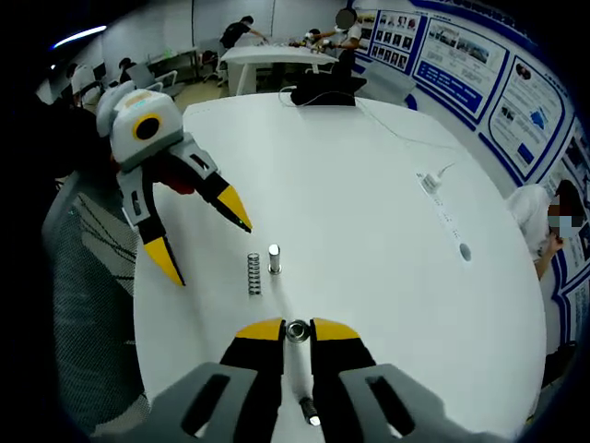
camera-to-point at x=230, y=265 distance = 0.24 m
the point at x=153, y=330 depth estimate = 0.17 m
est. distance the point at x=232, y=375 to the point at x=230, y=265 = 0.20 m
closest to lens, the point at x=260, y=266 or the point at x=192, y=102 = The point at x=260, y=266
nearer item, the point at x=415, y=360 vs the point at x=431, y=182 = The point at x=415, y=360
